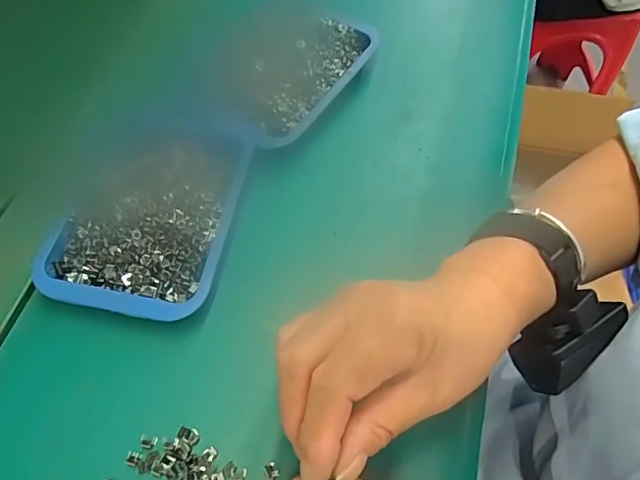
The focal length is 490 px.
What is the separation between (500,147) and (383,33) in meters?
0.15

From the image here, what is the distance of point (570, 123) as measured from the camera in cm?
104.7

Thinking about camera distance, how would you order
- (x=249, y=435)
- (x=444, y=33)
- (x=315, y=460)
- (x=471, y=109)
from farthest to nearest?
1. (x=444, y=33)
2. (x=471, y=109)
3. (x=249, y=435)
4. (x=315, y=460)

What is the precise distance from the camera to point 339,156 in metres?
0.38

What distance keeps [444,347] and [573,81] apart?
58.52 inches

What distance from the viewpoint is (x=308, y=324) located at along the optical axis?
209 mm

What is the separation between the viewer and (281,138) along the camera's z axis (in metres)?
0.37

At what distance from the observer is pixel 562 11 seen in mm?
944

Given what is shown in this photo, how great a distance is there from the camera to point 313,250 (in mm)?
344

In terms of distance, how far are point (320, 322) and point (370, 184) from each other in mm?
184

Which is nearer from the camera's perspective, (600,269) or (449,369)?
(449,369)

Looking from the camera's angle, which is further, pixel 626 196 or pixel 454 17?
pixel 454 17

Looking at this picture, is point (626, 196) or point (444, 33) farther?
point (444, 33)

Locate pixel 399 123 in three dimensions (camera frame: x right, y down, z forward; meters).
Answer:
(0.064, -0.095, 0.401)

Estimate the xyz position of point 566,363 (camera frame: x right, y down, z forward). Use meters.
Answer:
(0.130, 0.066, 0.263)

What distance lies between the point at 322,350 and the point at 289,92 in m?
0.24

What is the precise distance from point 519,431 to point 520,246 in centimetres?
19.7

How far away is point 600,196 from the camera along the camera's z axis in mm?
306

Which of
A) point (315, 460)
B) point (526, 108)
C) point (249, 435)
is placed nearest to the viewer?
point (315, 460)

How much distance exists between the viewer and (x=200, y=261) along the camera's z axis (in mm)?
319

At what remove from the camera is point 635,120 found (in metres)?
0.32

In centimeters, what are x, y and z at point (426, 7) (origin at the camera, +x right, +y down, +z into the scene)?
(10.3, -22.5, 47.8)

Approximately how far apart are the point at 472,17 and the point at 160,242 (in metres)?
0.37
